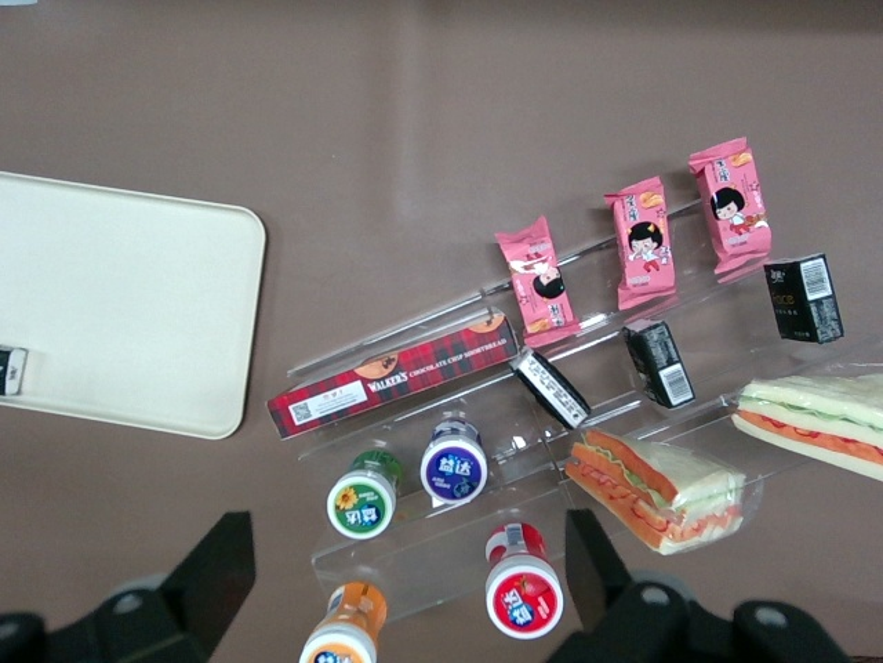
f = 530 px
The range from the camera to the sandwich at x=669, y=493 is 34.3 centimeters.
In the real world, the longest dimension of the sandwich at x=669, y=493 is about 14.3 centimeters.
